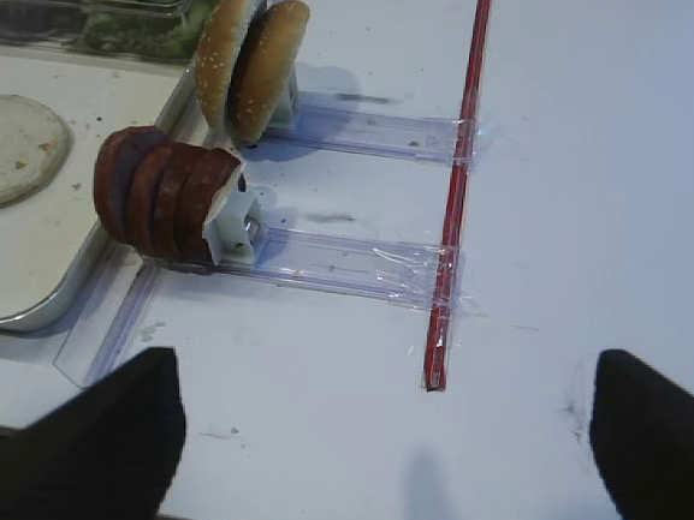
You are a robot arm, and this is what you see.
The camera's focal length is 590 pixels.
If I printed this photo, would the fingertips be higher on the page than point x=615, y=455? yes
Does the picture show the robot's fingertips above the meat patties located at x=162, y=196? no
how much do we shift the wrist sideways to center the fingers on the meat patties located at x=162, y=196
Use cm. left 11.0
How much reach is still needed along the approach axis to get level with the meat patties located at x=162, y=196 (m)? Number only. 0.180
